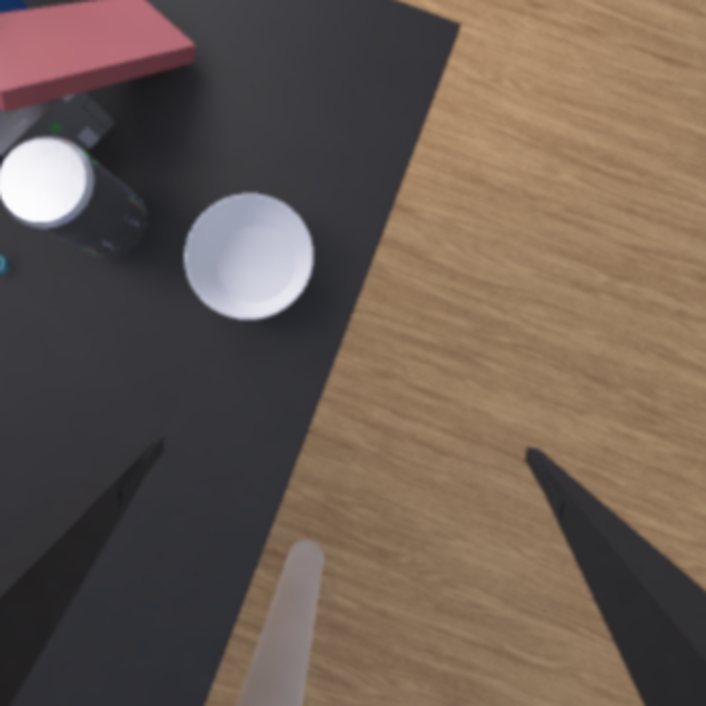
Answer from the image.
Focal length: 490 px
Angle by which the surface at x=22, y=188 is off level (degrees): 0
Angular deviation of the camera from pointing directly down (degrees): 2
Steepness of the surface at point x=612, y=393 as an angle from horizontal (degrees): 0
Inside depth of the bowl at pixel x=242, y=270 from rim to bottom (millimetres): 34
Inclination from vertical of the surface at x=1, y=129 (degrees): 90
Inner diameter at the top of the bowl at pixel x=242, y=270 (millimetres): 114
